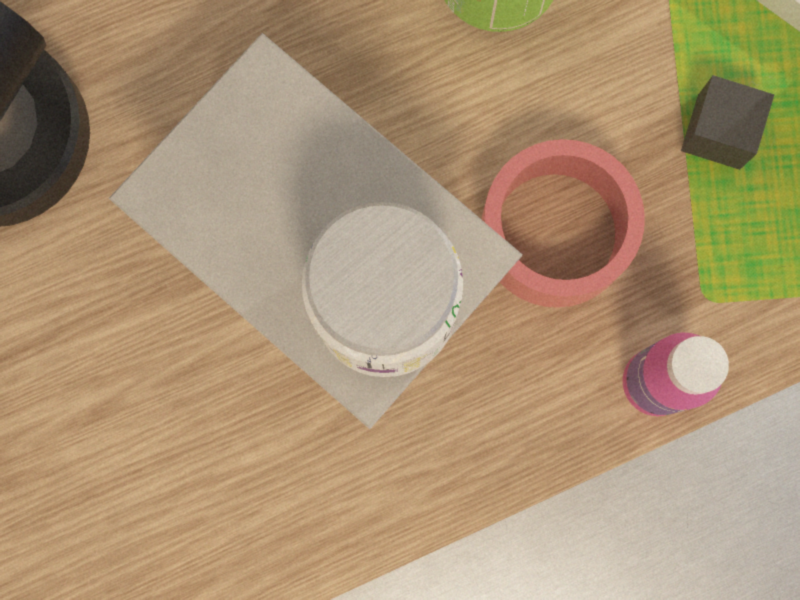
> Please give distance of the jar at (383, 288) from the bottle at (675, 374). (in centimetres) Round it.
20
> Distance between the spot at pixel (658, 356) and the cube at (727, 122) please
(in centimetres) Round it.
17
> does the camera sit more than 40 centimetres from the bottle at (675, 374)
(Y/N)
Y
> From where the camera stands, is the cube at (727, 122) or the jar at (383, 288) closer?
jar
> Which is closer: the spot at pixel (297, 303), the spot at pixel (425, 268)?
spot at pixel (425, 268)
> Say the depth of the spot at pixel (317, 133). (in centimetres) Round it.
65
> which is nearer, the spot at pixel (470, 593) or the spot at pixel (217, 268)
spot at pixel (217, 268)
